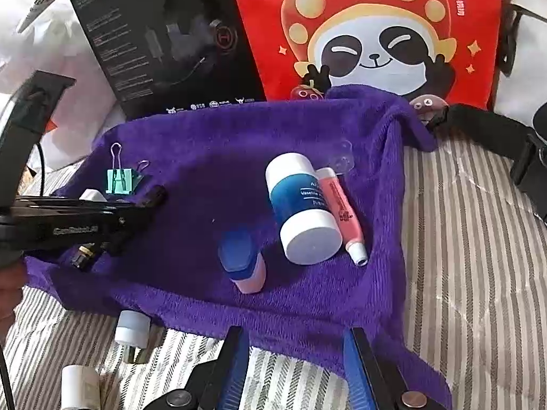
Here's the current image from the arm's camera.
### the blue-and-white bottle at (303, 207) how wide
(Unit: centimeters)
3.4 centimeters

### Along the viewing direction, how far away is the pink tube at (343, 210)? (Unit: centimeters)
21.5 centimeters

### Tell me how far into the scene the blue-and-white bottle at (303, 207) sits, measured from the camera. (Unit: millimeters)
192 millimeters

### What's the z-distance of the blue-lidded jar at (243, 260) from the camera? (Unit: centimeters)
18.1 centimeters

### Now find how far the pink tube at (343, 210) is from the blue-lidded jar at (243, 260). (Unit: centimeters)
7.7 centimeters

